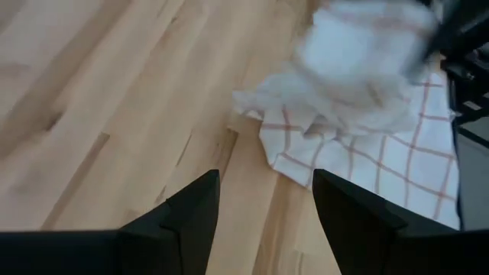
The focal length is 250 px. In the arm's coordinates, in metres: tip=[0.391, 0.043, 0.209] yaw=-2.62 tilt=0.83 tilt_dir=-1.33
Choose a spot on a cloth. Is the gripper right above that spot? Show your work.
Cloth: pixel (316, 134)
Going straight down, the gripper lands at: (204, 229)
Gap right in the image: about 0.150 m
Gap up in the image: about 0.135 m
Image right, in the arm's axes = (cos(yaw), sin(yaw)) = (cos(-2.62), sin(-2.62)) = (-0.867, -0.498)
Image up, in the arm's axes = (-sin(yaw), cos(yaw)) = (0.498, -0.867)
Move = gap right * image right + gap up * image up = 0.150 * (-0.867, -0.498) + 0.135 * (0.498, -0.867) = (-0.063, -0.192) m
Target = tip + move = (0.391, 0.043) + (-0.063, -0.192) = (0.328, -0.149) m
Length of the move = sqrt((-0.063)^2 + (-0.192)^2) = 0.202 m
Lined up (within 0.02 m)? 0.202 >= 0.02, so no
